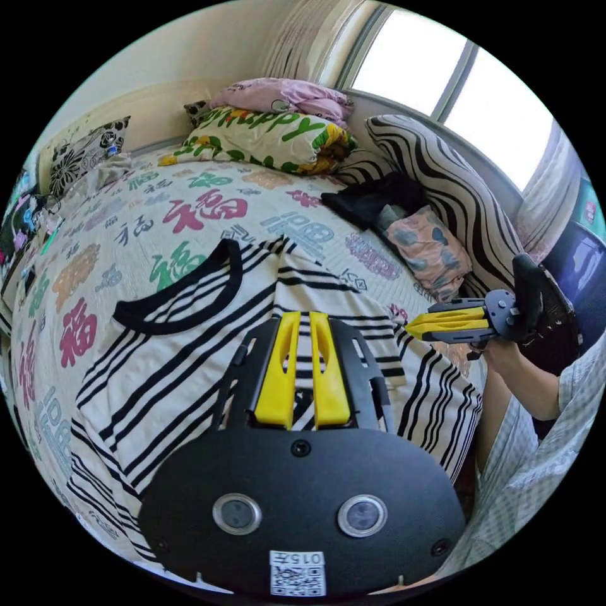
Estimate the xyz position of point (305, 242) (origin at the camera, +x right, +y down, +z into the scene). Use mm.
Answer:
(2, -151, 381)

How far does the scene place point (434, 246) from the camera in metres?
0.415

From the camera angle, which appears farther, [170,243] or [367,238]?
[367,238]

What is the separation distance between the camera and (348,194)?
55.8 centimetres

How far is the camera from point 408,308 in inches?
14.45

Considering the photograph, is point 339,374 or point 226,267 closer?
point 339,374

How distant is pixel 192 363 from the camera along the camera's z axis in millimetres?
201

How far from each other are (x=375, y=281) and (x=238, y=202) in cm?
40.5

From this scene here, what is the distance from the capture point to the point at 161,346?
0.648 ft

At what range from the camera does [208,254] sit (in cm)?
29.4

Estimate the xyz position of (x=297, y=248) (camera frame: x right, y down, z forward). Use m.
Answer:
(-0.014, -0.123, 0.345)

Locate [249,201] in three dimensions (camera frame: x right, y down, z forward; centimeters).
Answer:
(-15.2, -29.7, 42.3)

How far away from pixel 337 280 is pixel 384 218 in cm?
32.4

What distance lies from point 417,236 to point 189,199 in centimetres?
67.1

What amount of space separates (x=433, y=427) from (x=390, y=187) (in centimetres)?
70.7

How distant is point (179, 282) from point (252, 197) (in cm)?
34.6

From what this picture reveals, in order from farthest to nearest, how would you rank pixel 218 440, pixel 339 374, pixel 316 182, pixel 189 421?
pixel 316 182 → pixel 189 421 → pixel 339 374 → pixel 218 440

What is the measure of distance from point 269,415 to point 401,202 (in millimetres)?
681

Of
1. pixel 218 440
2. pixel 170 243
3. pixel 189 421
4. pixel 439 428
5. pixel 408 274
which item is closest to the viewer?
pixel 218 440

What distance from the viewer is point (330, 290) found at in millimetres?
325

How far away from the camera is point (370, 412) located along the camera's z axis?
0.197 feet

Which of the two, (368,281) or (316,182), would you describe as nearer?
(368,281)

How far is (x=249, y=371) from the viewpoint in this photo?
77 mm
